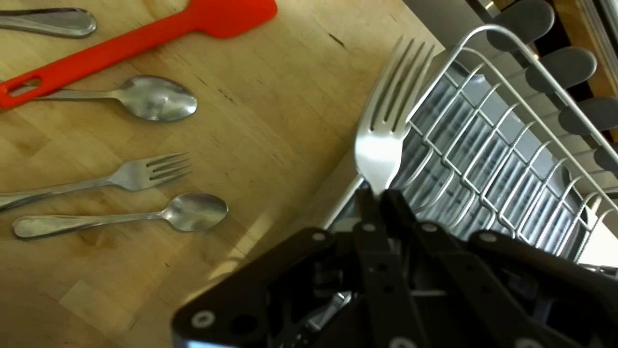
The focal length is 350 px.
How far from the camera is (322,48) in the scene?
38.8cm

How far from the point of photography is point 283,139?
365 millimetres

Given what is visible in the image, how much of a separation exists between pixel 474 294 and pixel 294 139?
29.6cm

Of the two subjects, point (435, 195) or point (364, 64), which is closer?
point (435, 195)

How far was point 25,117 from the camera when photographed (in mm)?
294

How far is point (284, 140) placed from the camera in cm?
36.6

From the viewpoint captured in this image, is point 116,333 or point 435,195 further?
point 435,195

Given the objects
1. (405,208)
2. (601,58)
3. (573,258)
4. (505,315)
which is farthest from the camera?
(601,58)

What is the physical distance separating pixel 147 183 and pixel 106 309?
0.111m

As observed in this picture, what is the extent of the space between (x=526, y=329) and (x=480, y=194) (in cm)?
33.4

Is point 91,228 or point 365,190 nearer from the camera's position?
point 365,190

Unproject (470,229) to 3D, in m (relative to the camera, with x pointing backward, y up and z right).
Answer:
(-0.371, -0.057, 0.166)

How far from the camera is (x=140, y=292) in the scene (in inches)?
12.25

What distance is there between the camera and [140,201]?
1.041 feet

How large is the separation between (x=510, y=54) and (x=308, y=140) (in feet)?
0.687

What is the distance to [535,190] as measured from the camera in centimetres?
40.8

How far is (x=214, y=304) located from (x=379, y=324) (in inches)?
1.62

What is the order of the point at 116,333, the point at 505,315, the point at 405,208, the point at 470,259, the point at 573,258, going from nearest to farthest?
1. the point at 505,315
2. the point at 470,259
3. the point at 405,208
4. the point at 116,333
5. the point at 573,258

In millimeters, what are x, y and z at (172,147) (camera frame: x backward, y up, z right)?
(-330, 26, -130)

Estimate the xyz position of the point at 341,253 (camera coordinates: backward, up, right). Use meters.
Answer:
(-0.121, -0.027, 0.010)

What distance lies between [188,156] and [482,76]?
31.4 cm

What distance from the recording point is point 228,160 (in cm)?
34.5

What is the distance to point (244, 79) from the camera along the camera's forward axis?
35.7 centimetres
